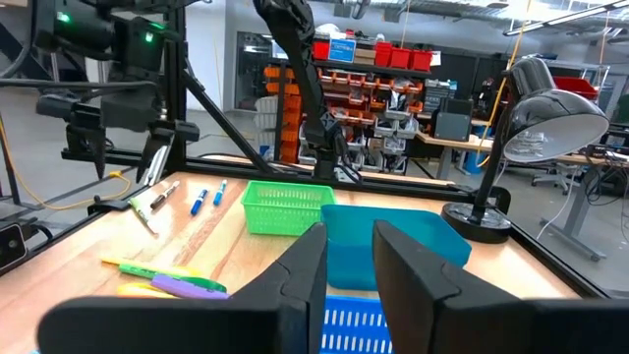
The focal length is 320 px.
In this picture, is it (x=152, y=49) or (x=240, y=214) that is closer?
(x=152, y=49)

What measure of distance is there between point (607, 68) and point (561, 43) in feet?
1.94

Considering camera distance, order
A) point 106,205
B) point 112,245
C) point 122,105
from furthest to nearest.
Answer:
point 106,205
point 112,245
point 122,105

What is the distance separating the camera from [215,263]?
421mm

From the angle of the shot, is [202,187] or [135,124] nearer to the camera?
[135,124]

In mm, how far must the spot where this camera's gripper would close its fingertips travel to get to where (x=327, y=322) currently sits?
212

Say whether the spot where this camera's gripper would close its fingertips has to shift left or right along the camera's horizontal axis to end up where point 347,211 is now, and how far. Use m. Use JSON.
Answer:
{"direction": "right", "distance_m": 0.038}

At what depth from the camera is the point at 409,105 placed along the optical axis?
2.23 metres

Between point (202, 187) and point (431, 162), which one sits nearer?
point (202, 187)

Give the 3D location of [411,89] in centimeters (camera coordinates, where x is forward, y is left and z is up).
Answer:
(216.7, -65.0, 60.1)

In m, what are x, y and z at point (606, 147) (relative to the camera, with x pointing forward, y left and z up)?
(2.214, -2.037, 0.220)

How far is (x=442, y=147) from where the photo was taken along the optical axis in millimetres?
2417

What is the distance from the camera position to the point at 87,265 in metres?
0.38

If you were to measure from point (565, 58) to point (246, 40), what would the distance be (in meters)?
4.20

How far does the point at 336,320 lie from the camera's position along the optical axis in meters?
0.29

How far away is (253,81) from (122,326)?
4773 millimetres

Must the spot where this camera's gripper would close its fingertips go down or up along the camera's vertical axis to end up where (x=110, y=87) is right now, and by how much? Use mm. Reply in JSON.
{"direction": "up", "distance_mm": 123}

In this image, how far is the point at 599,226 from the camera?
2.86 metres

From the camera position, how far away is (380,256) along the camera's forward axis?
9.3 centimetres

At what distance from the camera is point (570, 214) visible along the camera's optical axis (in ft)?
8.04

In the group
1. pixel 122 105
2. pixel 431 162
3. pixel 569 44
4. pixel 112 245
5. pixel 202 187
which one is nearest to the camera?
pixel 122 105

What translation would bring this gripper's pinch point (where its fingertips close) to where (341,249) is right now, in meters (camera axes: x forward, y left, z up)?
(0.277, -0.021, -0.067)

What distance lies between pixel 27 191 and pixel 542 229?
12.950ft

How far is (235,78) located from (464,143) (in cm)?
342.8

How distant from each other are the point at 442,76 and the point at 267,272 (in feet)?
14.59

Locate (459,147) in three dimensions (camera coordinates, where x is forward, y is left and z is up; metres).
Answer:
(2.120, -0.957, 0.203)

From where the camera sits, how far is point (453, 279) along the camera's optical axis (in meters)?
0.07
